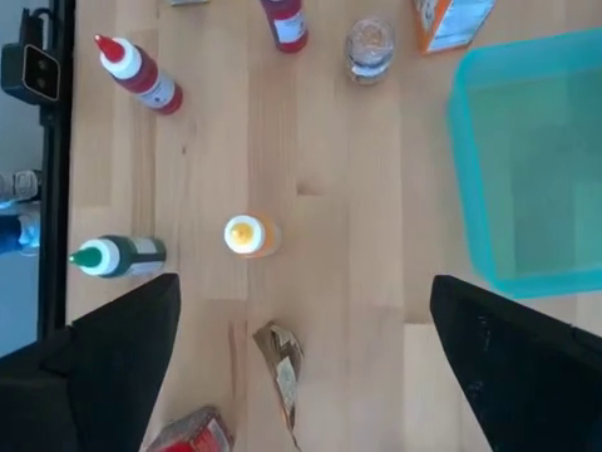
1. The gripper won't move. Which way, right or left in this image, does the yellow-capped bottle near (x=252, y=236) have to travel to get in line with it?
A) left
B) right
B) right
2. Hey, can you tell whether the green bottle near (x=113, y=256) is left or right of the gripper in this picture?
A) left
B) right
A) left
